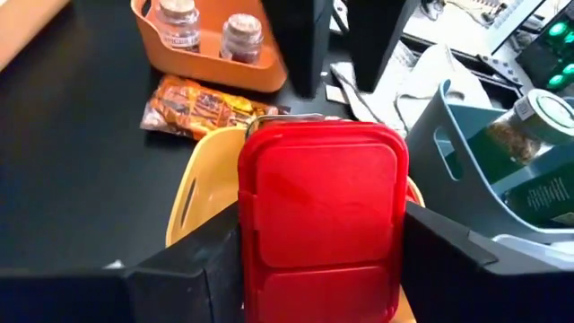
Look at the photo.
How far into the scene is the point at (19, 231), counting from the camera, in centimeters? 17.8 cm.
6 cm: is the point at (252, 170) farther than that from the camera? Yes.
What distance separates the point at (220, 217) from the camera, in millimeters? 86 mm.
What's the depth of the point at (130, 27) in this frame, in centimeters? 32.0 cm.
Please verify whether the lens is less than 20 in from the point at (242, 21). Yes.
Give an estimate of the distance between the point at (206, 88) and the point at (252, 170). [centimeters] 21.6 cm.
